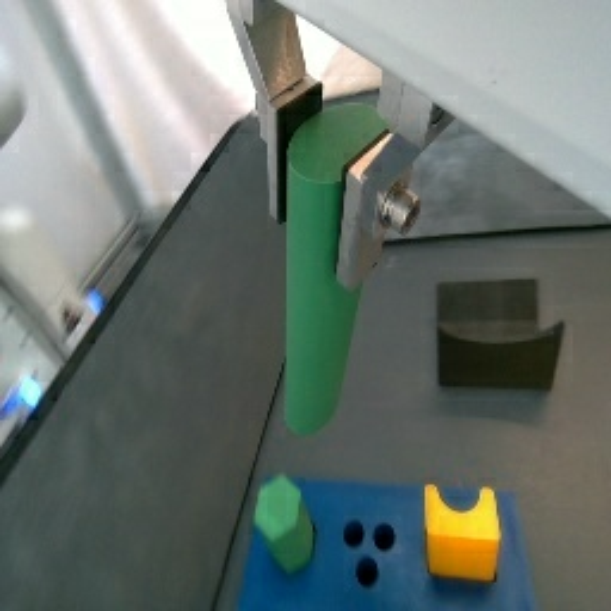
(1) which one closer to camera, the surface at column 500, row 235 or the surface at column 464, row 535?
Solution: the surface at column 464, row 535
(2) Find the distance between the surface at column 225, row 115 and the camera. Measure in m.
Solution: 0.842 meters
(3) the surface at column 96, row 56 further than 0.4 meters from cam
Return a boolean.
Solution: true
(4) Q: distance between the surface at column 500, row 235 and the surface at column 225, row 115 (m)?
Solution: 0.597 meters
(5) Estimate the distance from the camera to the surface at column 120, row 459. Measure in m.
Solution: 0.370 meters
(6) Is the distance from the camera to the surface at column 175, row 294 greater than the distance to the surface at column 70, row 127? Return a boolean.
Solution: false
